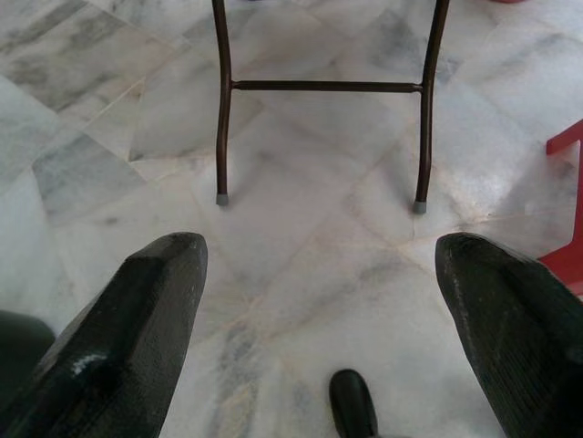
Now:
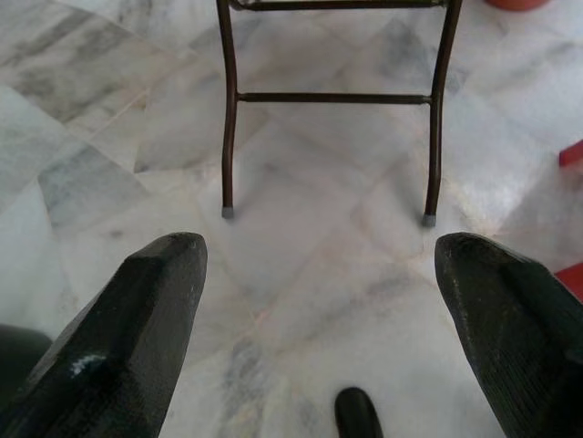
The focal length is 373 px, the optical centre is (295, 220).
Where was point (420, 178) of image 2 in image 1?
[411, 166]
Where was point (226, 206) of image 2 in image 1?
[220, 193]
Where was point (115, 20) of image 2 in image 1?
[108, 9]
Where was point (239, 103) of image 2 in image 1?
[233, 91]
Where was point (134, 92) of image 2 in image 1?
[128, 81]
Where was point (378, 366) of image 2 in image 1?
[370, 348]
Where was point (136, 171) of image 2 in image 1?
[131, 159]
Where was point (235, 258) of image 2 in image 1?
[230, 245]
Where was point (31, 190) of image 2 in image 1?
[25, 178]
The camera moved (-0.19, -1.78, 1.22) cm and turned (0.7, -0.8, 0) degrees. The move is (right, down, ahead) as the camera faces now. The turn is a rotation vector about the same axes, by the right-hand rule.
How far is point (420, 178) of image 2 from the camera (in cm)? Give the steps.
In image 1: (411, 166)
Lens distortion: small
Corrected for the turn = (411, 166) rotated by (-0.7, 0.8, 0) degrees = (417, 170)
Parallax in y = 170 − 178 = -8 px, too small to triangulate
Depth by eye ≈ 77.4 cm
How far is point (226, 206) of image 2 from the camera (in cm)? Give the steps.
In image 1: (220, 193)
Lens distortion: small
Corrected for the turn = (220, 193) rotated by (-0.7, 0.8, 0) degrees = (225, 198)
Parallax in y = 198 − 206 = -8 px, too small to triangulate
Depth by eye ≈ 76.9 cm
